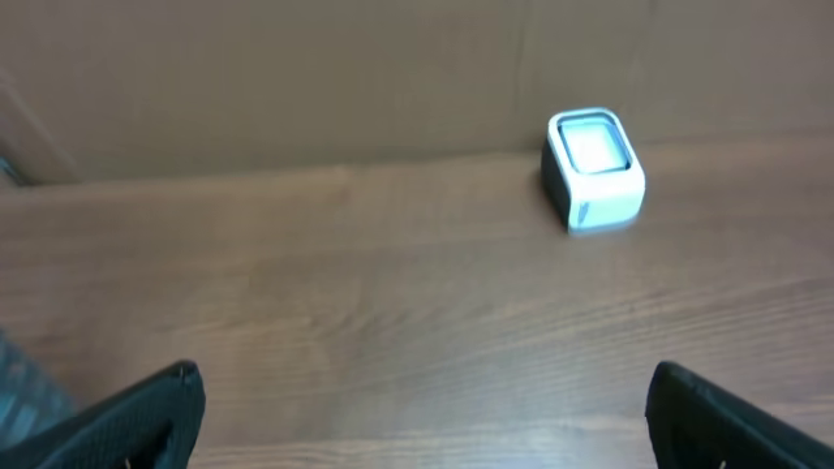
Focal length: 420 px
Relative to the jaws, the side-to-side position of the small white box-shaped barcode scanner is 194 mm to the right.
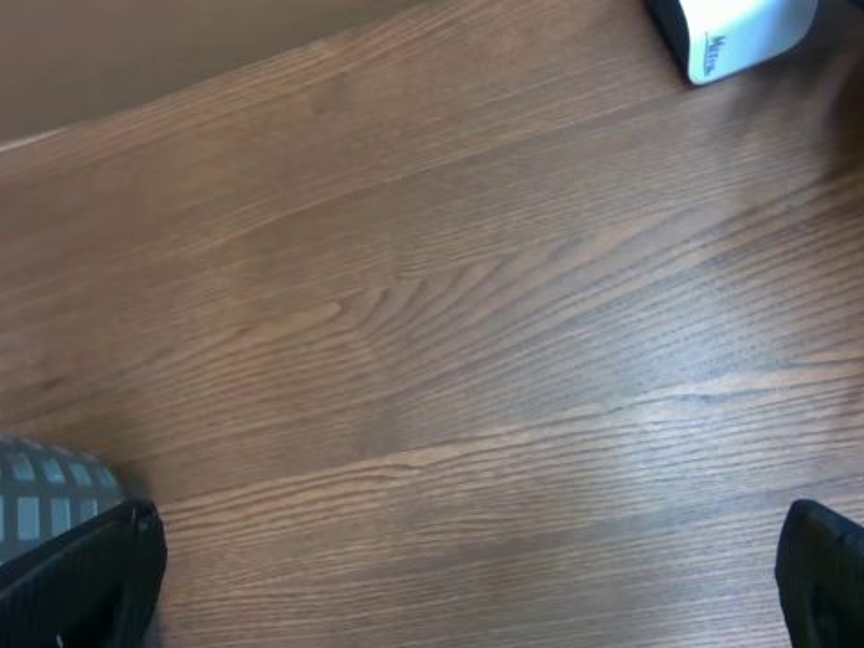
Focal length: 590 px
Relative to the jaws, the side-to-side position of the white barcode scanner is 176 mm to the right.
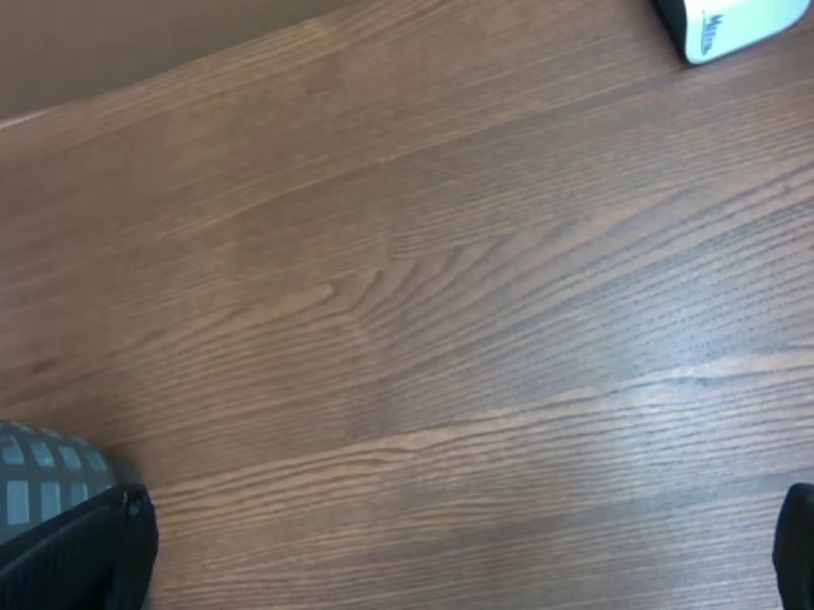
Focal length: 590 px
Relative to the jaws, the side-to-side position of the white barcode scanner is 176 mm to the right.
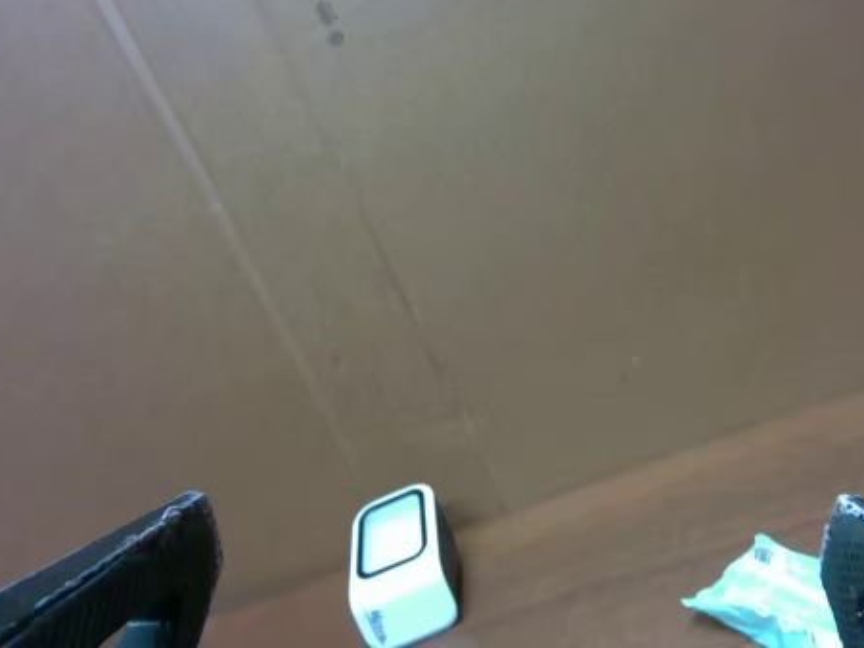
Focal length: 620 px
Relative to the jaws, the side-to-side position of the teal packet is 163 mm to the right.
